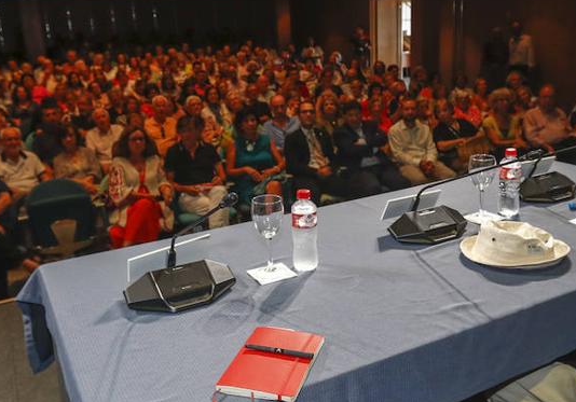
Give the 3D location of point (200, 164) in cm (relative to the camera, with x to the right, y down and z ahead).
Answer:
(-65, -29, 451)

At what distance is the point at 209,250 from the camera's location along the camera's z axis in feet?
6.84

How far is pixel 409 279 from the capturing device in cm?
176

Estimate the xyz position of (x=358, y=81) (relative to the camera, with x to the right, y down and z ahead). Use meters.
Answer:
(1.02, -1.69, 8.03)

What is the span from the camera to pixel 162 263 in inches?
76.8

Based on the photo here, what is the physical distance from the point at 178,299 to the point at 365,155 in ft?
11.6

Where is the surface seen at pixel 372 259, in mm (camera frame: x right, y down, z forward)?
(290, 192, 1926)

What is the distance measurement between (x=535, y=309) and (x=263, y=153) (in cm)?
347

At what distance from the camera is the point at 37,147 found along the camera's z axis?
509 cm

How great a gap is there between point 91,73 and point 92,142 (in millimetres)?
6358

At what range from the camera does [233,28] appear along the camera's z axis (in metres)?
17.2

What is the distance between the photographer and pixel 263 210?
1.85m

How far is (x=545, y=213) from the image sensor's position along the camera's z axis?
7.34 feet

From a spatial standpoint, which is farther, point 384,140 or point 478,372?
point 384,140

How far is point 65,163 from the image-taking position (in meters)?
4.92

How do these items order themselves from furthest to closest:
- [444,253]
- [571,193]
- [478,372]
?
1. [571,193]
2. [444,253]
3. [478,372]

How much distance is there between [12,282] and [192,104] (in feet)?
7.44

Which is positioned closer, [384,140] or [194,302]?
[194,302]

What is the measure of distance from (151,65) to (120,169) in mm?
9048

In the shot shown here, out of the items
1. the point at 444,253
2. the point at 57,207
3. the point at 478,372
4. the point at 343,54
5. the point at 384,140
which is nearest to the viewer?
the point at 478,372

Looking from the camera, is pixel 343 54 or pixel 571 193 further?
pixel 343 54

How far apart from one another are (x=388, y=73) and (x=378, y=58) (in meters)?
6.63

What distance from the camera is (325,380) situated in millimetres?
1331
